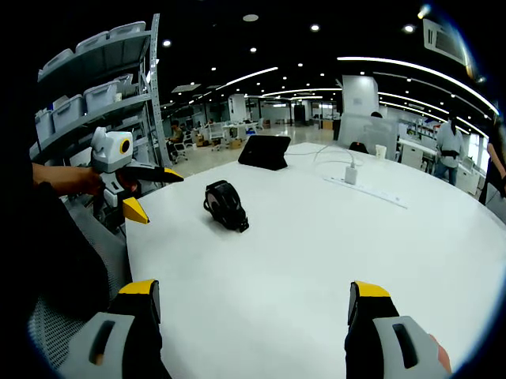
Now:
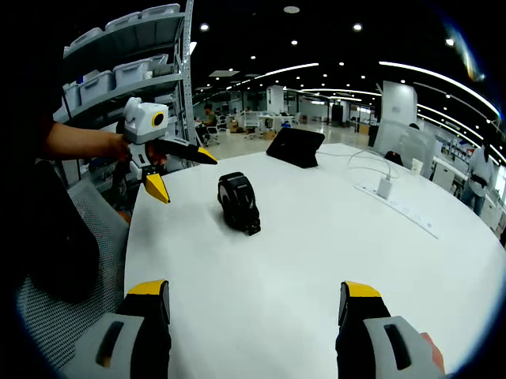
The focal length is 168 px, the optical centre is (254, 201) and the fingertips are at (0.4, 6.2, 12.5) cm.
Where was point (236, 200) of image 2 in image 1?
[225, 204]
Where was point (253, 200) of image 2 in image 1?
[239, 202]
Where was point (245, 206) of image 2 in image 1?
[233, 208]
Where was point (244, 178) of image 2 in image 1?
[228, 184]
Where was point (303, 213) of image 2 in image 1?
[282, 208]
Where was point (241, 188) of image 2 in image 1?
[228, 193]
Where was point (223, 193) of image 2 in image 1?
[212, 200]
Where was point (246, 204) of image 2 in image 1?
[234, 205]
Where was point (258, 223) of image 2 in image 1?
[246, 221]
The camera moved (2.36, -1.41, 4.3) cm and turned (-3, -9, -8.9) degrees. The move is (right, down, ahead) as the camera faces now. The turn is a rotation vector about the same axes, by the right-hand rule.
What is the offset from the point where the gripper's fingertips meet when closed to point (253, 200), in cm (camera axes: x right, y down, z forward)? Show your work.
In image 1: (239, 202)
Lens distortion: small
Corrected for the turn = (239, 202) rotated by (3, 9, 8.9) degrees = (266, 193)
Shift in x = 266 - 253 = 13 px
Pixels from centre = 266 - 254 = 12 px
Depth = (focal length * move right - pixels from centre * move ahead) / shift = (168 * 2.36 - 12 * 4.3) / 13 = (396.48 - 51.6) / 13 = 344.88 / 13 = 26.5 cm
Right of the camera = (x - centre x) * depth / focal length = (253 - 254) * 26.5 / 168 = -0.2 cm
Down from the camera = (y - centre y) * depth / focal length = (200 - 201) * 26.5 / 168 = -0.2 cm
From the fingertips = (right, down, depth) - fingertips = (-0.2, -0.2, 26.5) - (0.4, 6.2, 12.5) = (-0.6, -6.4, 14.0) cm
Between the fingers? no
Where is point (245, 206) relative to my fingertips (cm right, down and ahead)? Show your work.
In image 1: (233, 208)
Lens distortion: small
Corrected for the turn = (233, 208) rotated by (3, 9, 8.9) degrees = (259, 198)
Shift in x = 259 - 245 = 14 px
Pixels from centre = 259 - 254 = 5 px
Depth = (focal length * move right - pixels from centre * move ahead) / shift = (168 * 2.36 - 5 * 4.3) / 14 = (396.48 - 21.5) / 14 = 374.98 / 14 = 26.8 cm
Right of the camera = (x - centre x) * depth / focal length = (245 - 254) * 26.8 / 168 = -1.4 cm
Down from the camera = (y - centre y) * depth / focal length = (206 - 201) * 26.8 / 168 = 0.8 cm
From the fingertips = (right, down, depth) - fingertips = (-1.4, 0.8, 26.8) - (0.4, 6.2, 12.5) = (-1.8, -5.4, 14.3) cm
Between the fingers? no
